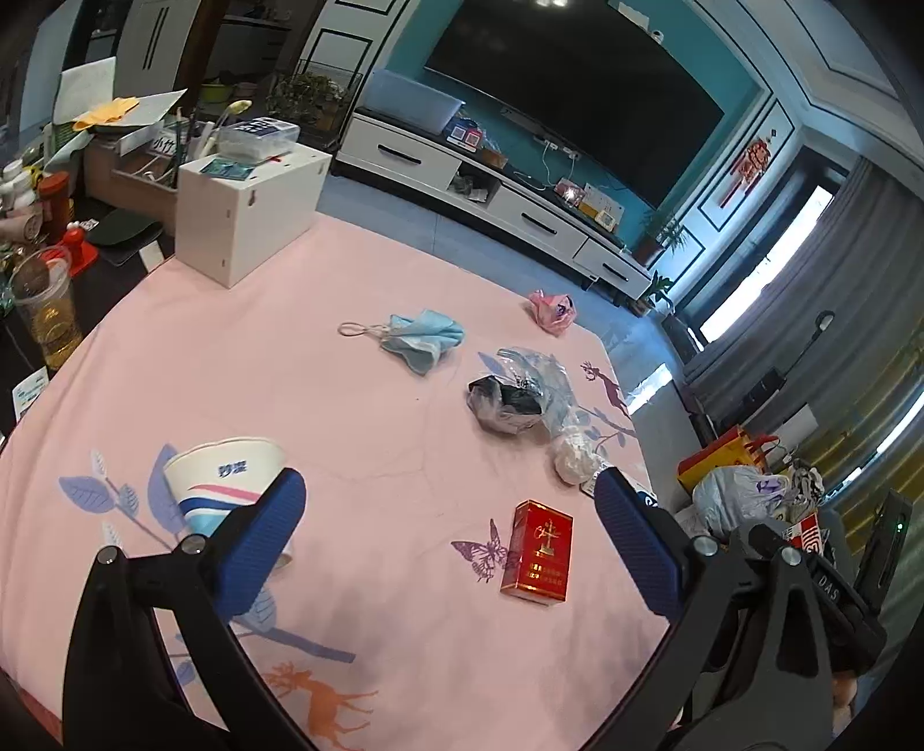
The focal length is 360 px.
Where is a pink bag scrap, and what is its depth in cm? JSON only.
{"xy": [552, 309], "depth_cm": 54.8}
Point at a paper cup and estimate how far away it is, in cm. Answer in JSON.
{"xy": [223, 489], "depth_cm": 18.2}
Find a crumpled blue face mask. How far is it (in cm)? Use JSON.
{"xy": [425, 341], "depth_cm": 36.0}
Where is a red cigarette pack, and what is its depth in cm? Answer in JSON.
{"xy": [540, 552], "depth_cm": 27.6}
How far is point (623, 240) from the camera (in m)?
2.13
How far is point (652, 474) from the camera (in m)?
1.21
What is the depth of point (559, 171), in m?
1.82
